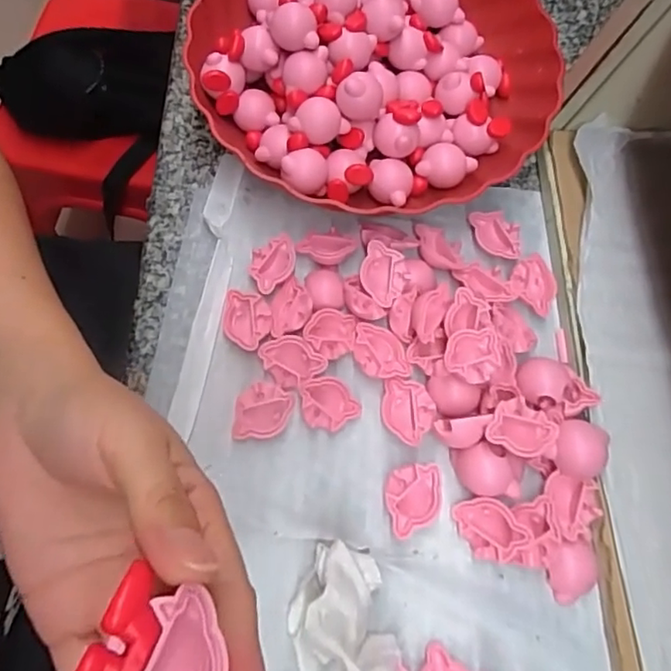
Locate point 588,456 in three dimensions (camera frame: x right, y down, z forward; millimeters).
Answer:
(131, 57, 338)

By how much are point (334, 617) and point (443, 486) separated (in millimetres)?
86

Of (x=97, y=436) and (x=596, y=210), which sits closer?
(x=97, y=436)

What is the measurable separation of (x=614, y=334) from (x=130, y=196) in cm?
53.5

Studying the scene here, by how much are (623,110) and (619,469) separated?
0.21m

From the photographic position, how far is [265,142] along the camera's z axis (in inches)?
13.68

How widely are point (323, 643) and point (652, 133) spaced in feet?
1.14

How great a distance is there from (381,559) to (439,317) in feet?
0.42

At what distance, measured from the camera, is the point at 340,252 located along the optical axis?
1.139ft

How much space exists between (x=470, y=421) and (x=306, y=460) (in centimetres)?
9.0

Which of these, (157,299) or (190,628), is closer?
(190,628)

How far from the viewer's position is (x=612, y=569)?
0.33m

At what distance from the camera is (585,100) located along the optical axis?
0.34m

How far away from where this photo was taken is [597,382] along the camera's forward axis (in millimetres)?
345

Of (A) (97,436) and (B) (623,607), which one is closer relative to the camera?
(A) (97,436)

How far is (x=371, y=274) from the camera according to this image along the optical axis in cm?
34.9

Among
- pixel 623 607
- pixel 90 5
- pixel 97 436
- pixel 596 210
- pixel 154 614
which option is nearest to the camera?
pixel 154 614

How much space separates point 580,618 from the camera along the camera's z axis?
341mm

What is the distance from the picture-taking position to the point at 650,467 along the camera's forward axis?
33.9cm

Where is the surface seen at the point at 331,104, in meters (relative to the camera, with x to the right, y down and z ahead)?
(-0.002, -0.144, 0.334)

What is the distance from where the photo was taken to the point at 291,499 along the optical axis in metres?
0.33

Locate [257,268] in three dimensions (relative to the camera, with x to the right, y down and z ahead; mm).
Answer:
(-48, -43, 344)

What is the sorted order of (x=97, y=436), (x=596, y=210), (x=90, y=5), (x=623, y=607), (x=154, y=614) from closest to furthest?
(x=154, y=614) < (x=97, y=436) < (x=623, y=607) < (x=596, y=210) < (x=90, y=5)
